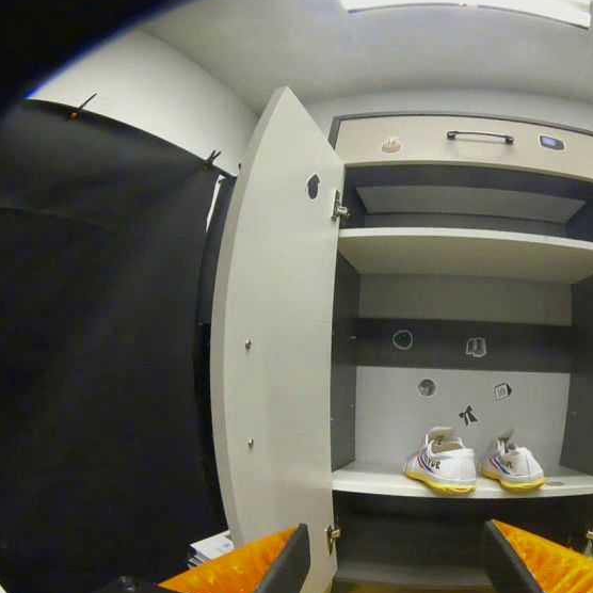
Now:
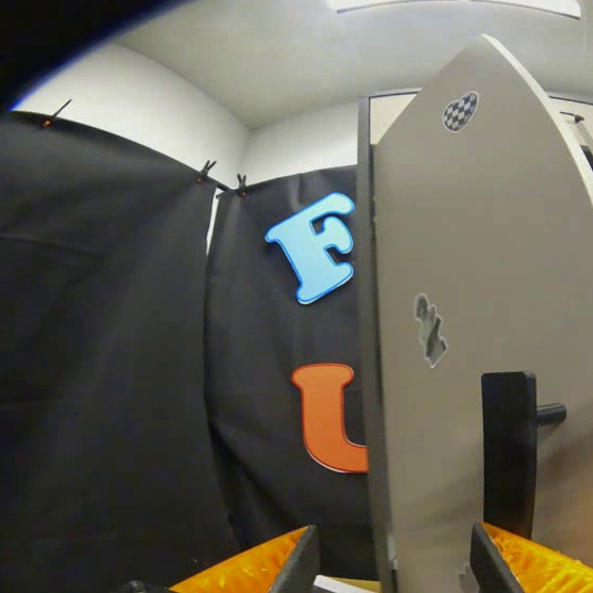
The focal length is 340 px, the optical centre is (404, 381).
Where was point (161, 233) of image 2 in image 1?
[167, 215]
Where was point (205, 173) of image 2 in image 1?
[210, 162]
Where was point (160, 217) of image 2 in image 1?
[167, 200]
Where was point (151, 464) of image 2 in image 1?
[142, 411]
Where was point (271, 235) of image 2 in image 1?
hidden
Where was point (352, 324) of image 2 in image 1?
hidden
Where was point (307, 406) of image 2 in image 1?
hidden
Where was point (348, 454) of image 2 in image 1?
hidden
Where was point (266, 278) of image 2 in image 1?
hidden
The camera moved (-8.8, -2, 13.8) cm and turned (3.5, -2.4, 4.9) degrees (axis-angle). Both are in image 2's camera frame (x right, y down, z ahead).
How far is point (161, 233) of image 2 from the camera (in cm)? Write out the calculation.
Same point in image 1: (167, 215)
Lens distortion: too large to triangulate
Depth by eye ≈ 61.9 cm
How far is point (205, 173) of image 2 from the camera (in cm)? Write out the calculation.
Same point in image 1: (210, 162)
Lens distortion: too large to triangulate
Depth by eye ≈ 69.1 cm
